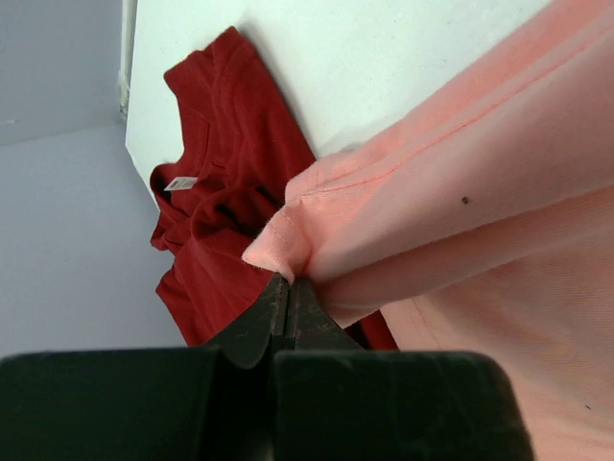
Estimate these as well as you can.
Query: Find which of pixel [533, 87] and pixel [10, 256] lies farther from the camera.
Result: pixel [10, 256]
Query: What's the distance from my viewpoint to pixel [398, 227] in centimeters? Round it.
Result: 12
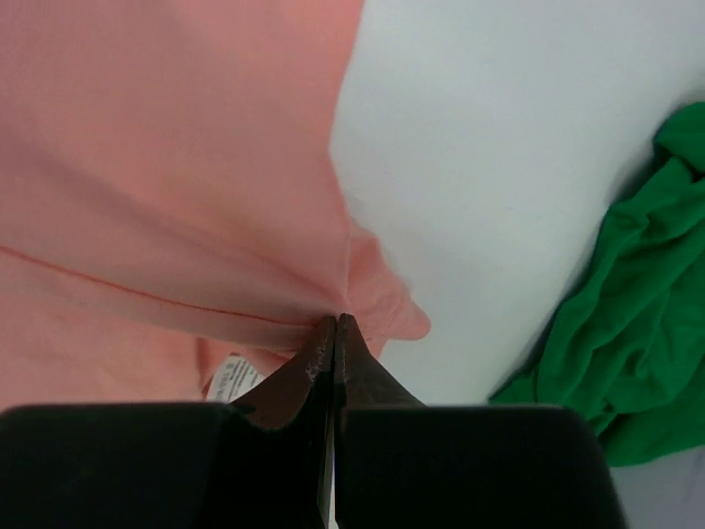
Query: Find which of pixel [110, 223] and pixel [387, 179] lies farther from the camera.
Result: pixel [387, 179]
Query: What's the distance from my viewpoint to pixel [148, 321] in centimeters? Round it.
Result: 14
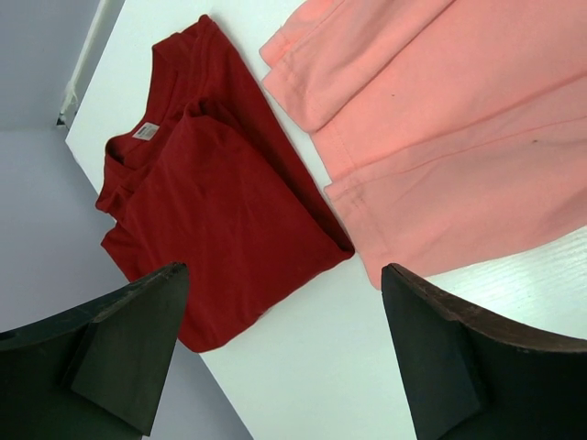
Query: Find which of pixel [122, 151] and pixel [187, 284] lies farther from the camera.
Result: pixel [122, 151]
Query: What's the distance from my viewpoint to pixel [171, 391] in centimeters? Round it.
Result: 47
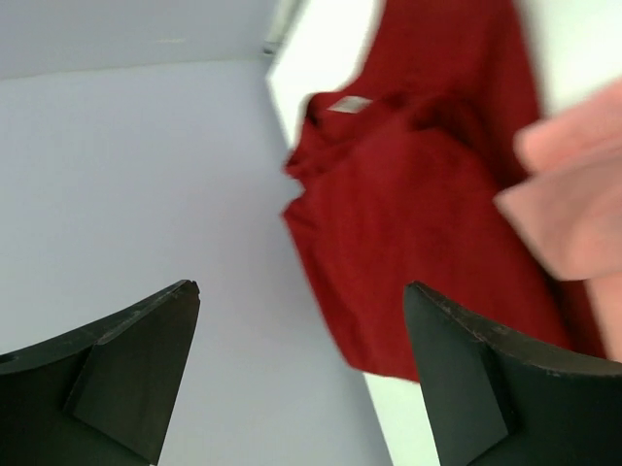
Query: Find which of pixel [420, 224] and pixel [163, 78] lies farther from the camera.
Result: pixel [163, 78]
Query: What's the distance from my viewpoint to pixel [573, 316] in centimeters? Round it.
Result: 19
